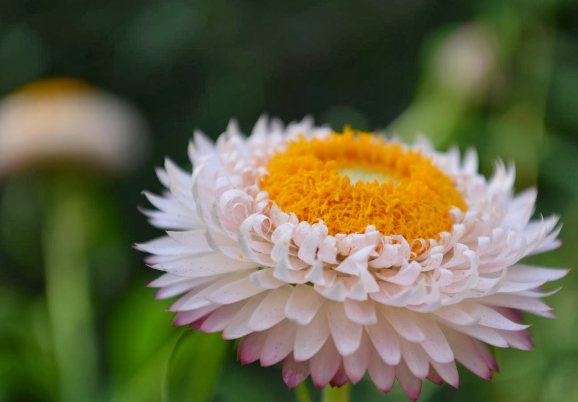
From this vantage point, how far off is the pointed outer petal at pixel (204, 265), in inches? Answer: 3.6 in
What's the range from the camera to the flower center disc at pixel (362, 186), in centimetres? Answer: 9.5 cm
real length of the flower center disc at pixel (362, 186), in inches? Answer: 0.9 in
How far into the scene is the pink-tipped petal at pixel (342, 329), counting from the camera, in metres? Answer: 0.085 m
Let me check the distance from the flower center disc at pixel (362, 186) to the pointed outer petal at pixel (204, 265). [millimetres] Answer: 20 mm
